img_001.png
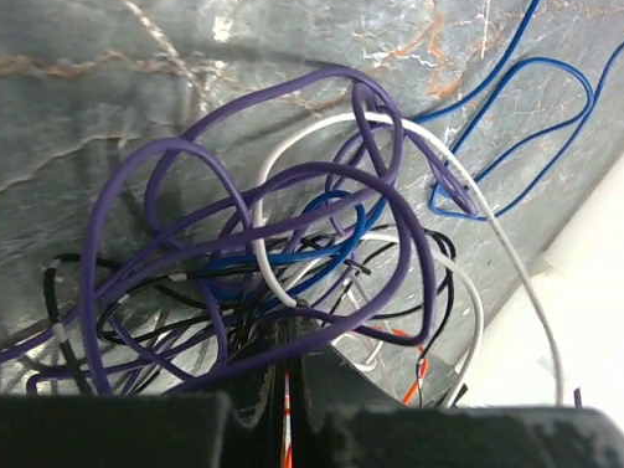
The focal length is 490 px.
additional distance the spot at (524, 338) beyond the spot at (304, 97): 10 inches.
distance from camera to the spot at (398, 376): 12 inches.
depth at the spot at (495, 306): 15 inches.
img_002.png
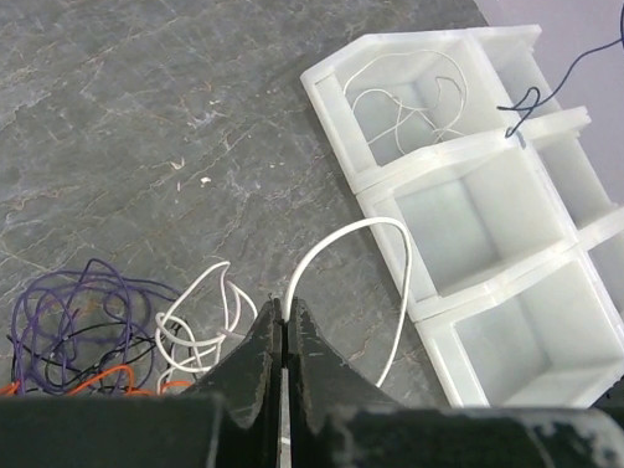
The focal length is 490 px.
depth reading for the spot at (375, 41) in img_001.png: 4 inches.
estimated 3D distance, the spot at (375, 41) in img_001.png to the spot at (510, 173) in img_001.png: 5 inches.
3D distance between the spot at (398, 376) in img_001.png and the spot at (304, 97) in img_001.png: 10 inches.
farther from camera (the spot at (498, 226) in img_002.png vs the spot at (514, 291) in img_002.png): The spot at (498, 226) in img_002.png.
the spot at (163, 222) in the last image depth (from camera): 14 inches.
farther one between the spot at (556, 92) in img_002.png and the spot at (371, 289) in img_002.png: The spot at (556, 92) in img_002.png.
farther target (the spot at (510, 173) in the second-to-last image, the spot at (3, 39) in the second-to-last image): The spot at (510, 173) in the second-to-last image.
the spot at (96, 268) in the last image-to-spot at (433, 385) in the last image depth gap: 4 inches.
